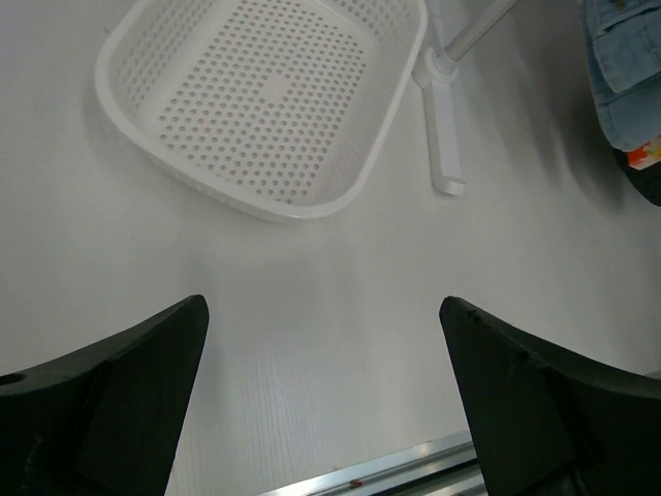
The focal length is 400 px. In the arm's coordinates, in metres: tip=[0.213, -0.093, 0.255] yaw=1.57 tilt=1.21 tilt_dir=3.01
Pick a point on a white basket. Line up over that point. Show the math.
White basket: at (262, 100)
Where the gripper would land: (237, 351)
Offset right in the picture ≈ 0.002 m
Offset up in the picture ≈ 0.263 m
Picture right, in the arm's axes = (cos(yaw), sin(yaw)) = (cos(1.57), sin(1.57)) = (0.001, 1.000)
Picture up, in the arm's axes = (-sin(yaw), cos(yaw)) = (-1.000, 0.001)
Move = offset right · picture right + offset up · picture up = 0.002 · (0.001, 1.000) + 0.263 · (-1.000, 0.001) = (-0.263, 0.002) m
Goal = tip + move = (0.213, -0.093) + (-0.263, 0.002) = (-0.050, -0.091) m
Distance to move = √((-0.263)² + 0.002²) = 0.263 m
Already lined up (within 0.02 m)? 0.263 ≥ 0.02, so no
